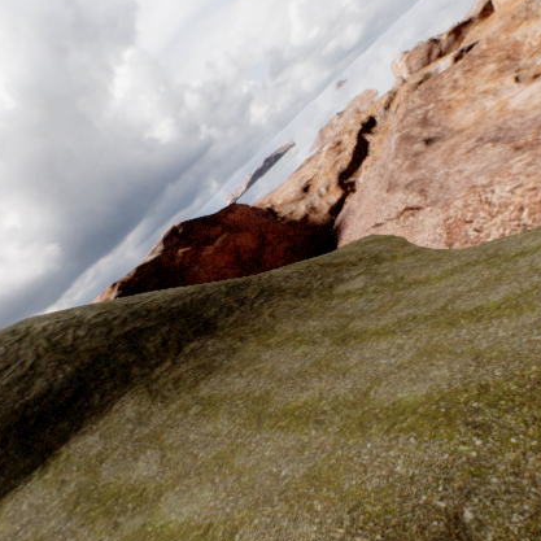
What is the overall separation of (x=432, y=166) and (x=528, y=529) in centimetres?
2001

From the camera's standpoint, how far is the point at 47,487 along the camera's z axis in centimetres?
998

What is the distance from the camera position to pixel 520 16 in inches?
1319

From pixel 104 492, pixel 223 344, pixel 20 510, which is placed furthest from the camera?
pixel 223 344

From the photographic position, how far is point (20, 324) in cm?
1740

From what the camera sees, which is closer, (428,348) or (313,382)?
(428,348)

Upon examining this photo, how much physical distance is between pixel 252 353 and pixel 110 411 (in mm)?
4423

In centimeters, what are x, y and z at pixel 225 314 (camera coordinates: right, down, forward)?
(-165, 167, 1530)

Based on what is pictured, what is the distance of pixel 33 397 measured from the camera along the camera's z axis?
42.5 feet

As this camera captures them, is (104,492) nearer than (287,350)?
Yes

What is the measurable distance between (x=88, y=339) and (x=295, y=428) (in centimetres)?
1037

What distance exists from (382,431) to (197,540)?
9.92 feet

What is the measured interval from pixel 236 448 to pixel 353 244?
15.4 m

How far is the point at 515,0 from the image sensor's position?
50932 millimetres

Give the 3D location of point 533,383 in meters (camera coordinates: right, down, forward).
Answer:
(3.21, 1.38, 4.88)

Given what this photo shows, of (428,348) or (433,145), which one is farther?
(433,145)

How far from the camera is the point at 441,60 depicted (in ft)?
135

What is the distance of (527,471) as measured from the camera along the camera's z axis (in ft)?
12.5

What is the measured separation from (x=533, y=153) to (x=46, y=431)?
16571 millimetres

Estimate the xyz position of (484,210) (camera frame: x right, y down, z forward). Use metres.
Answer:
(6.89, -1.88, 13.28)

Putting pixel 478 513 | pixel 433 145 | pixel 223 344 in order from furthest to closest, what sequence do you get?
pixel 433 145 > pixel 223 344 > pixel 478 513

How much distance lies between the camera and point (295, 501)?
512cm

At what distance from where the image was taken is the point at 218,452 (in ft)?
26.6
